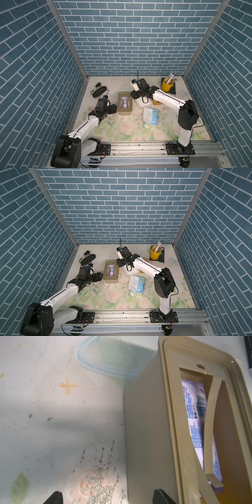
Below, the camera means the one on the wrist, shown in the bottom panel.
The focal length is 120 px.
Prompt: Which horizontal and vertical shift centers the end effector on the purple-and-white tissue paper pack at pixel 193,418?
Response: Slide 0.098 meters right and 0.028 meters up.

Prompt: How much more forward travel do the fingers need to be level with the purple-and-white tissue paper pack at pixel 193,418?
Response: Around 0.065 meters to go.

